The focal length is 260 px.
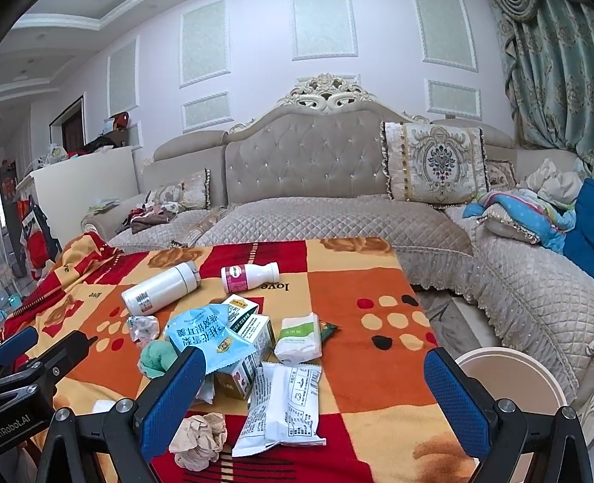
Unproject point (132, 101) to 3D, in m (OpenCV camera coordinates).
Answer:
(-1.600, -1.424, 1.889)

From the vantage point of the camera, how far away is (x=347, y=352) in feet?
1.03

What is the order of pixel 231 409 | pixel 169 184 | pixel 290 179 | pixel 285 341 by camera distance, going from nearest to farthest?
1. pixel 231 409
2. pixel 285 341
3. pixel 290 179
4. pixel 169 184

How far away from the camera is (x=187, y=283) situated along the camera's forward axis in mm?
479

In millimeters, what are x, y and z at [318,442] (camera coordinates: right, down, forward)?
(17, 177, 180)

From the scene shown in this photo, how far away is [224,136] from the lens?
6.038 ft

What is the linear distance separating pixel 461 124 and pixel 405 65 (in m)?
0.62

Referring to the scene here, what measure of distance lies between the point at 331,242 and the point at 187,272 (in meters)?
0.36

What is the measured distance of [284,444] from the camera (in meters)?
0.18

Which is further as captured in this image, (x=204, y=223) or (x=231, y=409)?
(x=204, y=223)

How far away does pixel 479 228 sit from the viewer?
1070 millimetres

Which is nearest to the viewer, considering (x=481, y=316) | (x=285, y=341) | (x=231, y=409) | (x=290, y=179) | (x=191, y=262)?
(x=231, y=409)

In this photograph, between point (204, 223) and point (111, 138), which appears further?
point (111, 138)

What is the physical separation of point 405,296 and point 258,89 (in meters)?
1.93

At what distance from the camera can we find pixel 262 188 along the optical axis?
1760 mm

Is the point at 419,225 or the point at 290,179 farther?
the point at 290,179

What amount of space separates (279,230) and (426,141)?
1.02m

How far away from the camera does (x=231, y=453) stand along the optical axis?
190 mm

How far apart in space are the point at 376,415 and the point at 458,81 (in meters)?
2.26

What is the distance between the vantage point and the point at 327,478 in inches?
6.24

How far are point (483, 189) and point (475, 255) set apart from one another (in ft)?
1.92

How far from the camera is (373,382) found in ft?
0.85

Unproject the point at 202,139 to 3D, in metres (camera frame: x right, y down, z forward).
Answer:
(-0.748, -0.821, 1.855)
